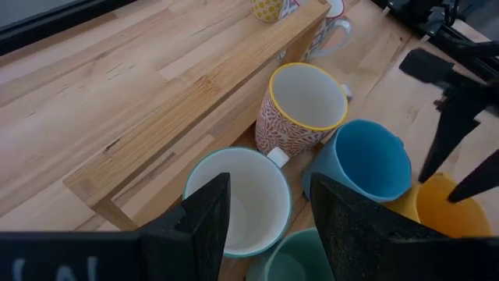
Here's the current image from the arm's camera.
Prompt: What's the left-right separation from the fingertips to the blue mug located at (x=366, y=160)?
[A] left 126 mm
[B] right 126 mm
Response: [B] right 126 mm

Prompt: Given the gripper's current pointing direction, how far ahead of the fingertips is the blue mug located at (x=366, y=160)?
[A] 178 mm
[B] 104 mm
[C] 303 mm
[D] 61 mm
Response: [A] 178 mm

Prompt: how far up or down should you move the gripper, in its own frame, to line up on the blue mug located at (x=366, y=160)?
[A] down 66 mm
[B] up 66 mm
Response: [A] down 66 mm

